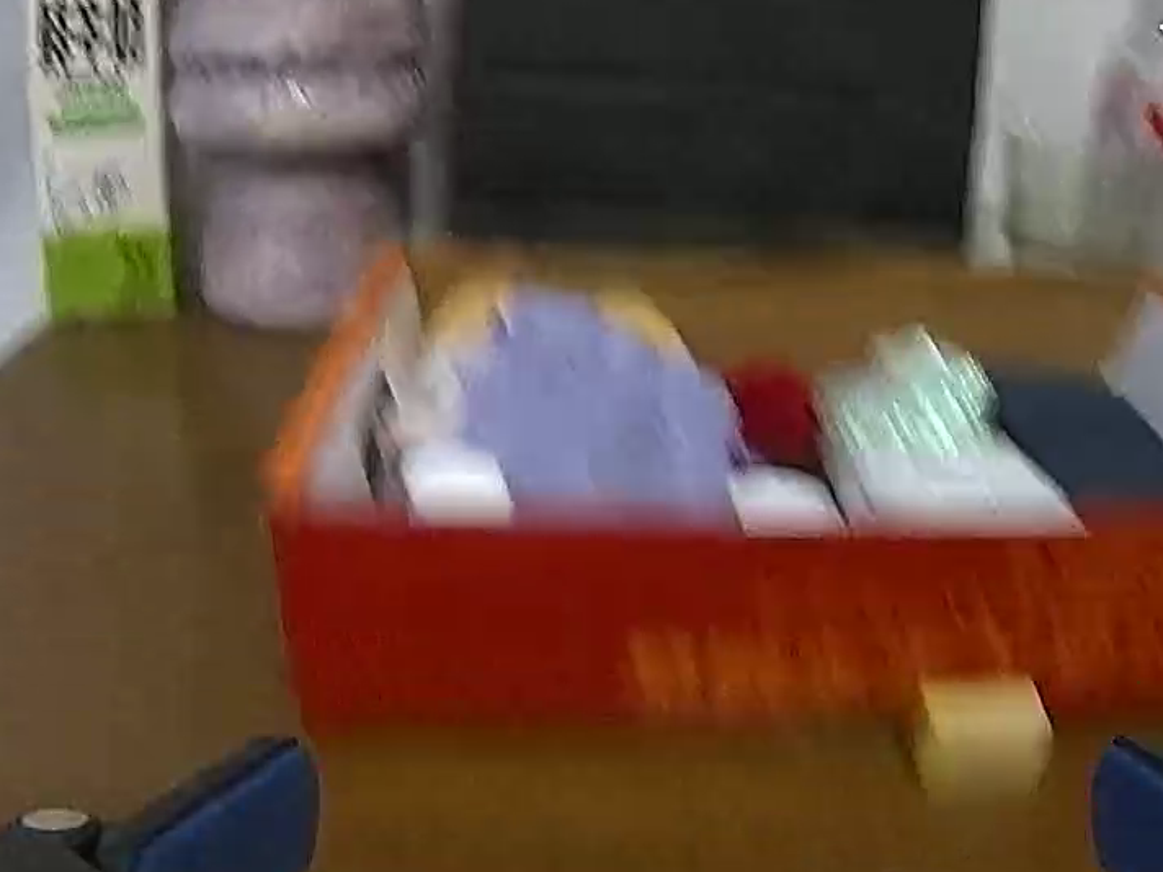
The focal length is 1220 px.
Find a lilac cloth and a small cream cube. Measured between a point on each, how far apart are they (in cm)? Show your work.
Lilac cloth: at (598, 415), depth ≈ 38.2 cm
Small cream cube: at (979, 732), depth ≈ 29.4 cm
Offset across the image ≈ 13.1 cm
Depth offset = 38.2 − 29.4 = 8.8 cm
Distance = √(offset across the image² + depth offset²) = √(13.1² + 8.8²) = 15.8 cm
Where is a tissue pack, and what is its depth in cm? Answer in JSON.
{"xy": [923, 436], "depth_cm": 39.2}
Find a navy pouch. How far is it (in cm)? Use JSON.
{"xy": [1095, 428], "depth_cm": 44.5}
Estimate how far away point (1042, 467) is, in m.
0.417
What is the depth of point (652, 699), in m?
0.299
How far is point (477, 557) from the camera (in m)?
0.274
